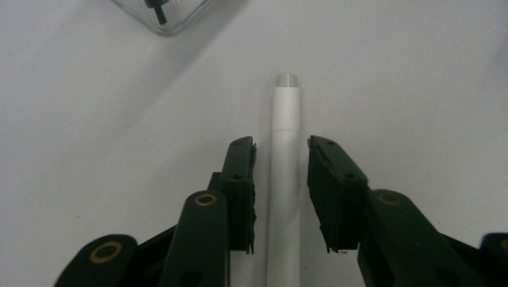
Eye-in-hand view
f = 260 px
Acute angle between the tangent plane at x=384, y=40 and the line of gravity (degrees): 90
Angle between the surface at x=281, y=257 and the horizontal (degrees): 10
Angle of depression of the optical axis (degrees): 75
